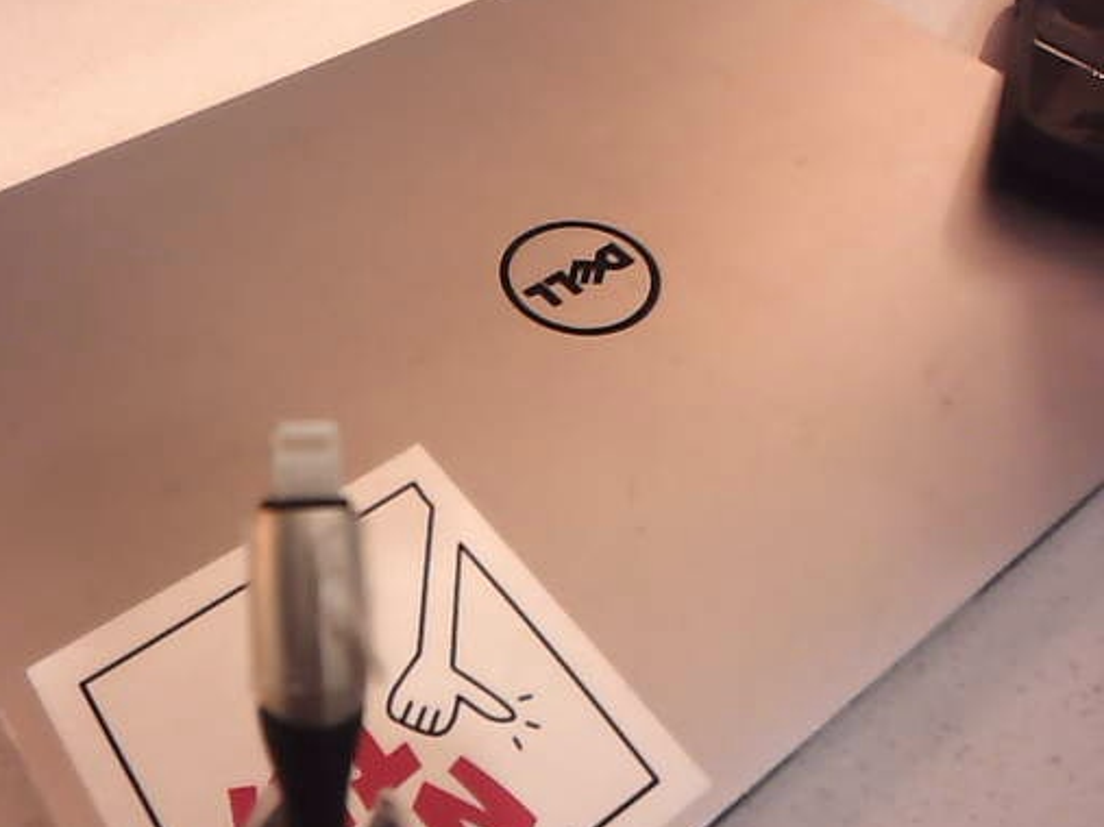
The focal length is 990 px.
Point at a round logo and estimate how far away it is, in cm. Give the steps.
Location: (578, 277)
Edges: (501, 277), (658, 277)
Size in the image = 658 - 501 = 157 px
True size ≈ 4.0 cm
Distance from the camera = focal length × true size / size in the image = 990 × 4.0 / 157 = 25.2 cm
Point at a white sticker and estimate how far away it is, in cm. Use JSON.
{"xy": [530, 771], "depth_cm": 17.7}
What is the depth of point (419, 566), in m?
0.200
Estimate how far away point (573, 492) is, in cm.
21.1
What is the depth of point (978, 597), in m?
0.222
